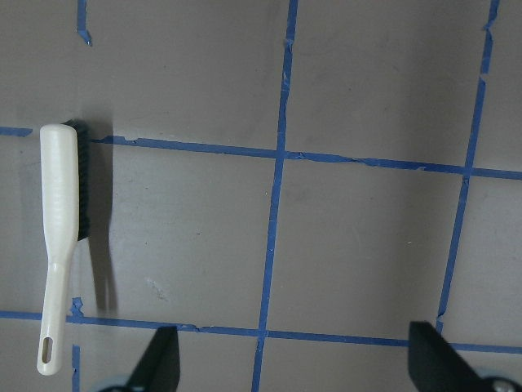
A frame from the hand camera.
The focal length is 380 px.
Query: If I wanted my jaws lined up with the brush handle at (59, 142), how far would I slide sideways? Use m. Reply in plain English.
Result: About 0.232 metres left.
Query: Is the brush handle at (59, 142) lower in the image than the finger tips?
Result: No.
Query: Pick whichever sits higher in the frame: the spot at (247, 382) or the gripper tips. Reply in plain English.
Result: The gripper tips are higher in the frame.
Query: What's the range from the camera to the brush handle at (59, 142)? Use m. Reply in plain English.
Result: Its depth is about 0.407 metres.
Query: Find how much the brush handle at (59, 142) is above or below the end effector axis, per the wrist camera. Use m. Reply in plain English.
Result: Just 0.087 metres up.
